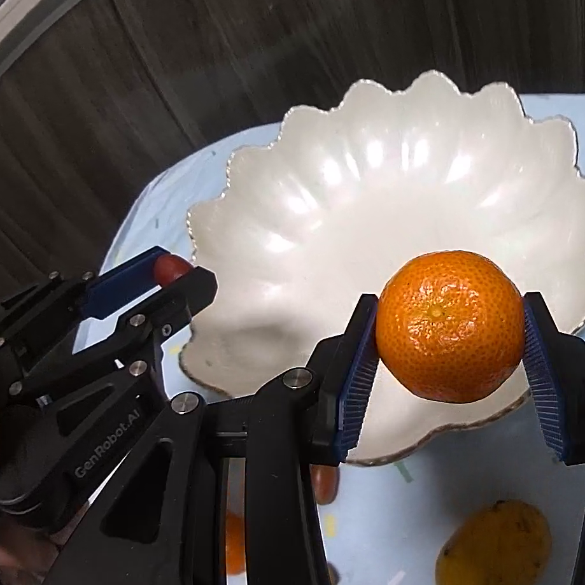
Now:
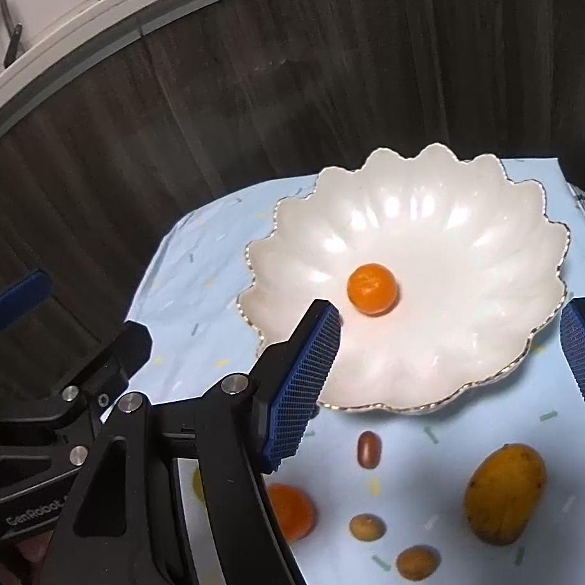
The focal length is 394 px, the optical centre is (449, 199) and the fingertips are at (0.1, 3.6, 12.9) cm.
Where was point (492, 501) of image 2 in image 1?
[470, 579]
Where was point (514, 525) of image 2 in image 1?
out of view
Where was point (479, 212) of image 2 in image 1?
[488, 161]
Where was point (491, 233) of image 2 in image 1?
[502, 189]
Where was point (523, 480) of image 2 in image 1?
[516, 557]
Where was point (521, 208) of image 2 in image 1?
[544, 156]
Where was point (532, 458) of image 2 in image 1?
[532, 527]
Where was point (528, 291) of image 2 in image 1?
[551, 275]
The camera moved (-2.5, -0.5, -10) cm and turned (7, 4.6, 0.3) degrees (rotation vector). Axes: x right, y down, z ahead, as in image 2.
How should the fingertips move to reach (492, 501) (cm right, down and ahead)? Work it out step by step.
Same point in image 1: (470, 579)
Lens distortion: too large to triangulate
Estimated depth ≈ 19.3 cm
Right of the camera ≈ 2.7 cm
Down from the camera ≈ 19.0 cm
From the fingertips = (right, down, depth) - fingertips = (2.7, 19.0, 19.3) - (0.1, 3.6, 12.9) = (2.6, 15.4, 6.4) cm
Between the fingers? no
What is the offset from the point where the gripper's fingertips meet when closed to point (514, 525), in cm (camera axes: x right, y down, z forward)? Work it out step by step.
Same point in image 1: out of view, so can't triangulate
Estimated depth ≈ 18.3 cm
Right of the camera ≈ 4.1 cm
Down from the camera ≈ 20.6 cm
From the fingertips = (right, down, depth) - fingertips = (4.1, 20.6, 18.3) - (0.1, 3.6, 12.9) = (4.0, 17.0, 5.4) cm
Between the fingers? no
